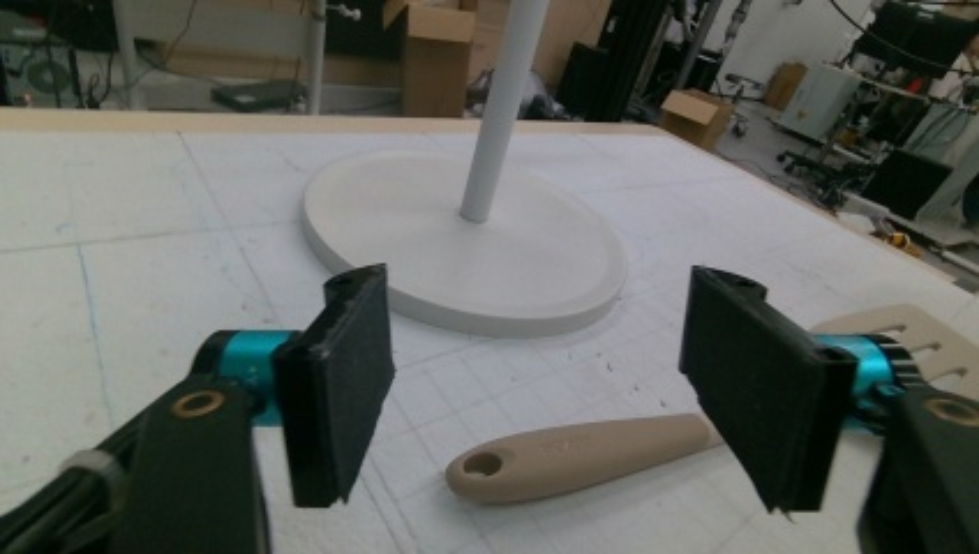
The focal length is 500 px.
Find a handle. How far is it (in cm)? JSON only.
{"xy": [546, 462], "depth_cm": 17.7}
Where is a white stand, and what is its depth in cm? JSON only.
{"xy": [518, 275], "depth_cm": 28.3}
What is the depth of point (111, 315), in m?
0.204
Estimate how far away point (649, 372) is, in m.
0.259
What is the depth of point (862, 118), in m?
3.584
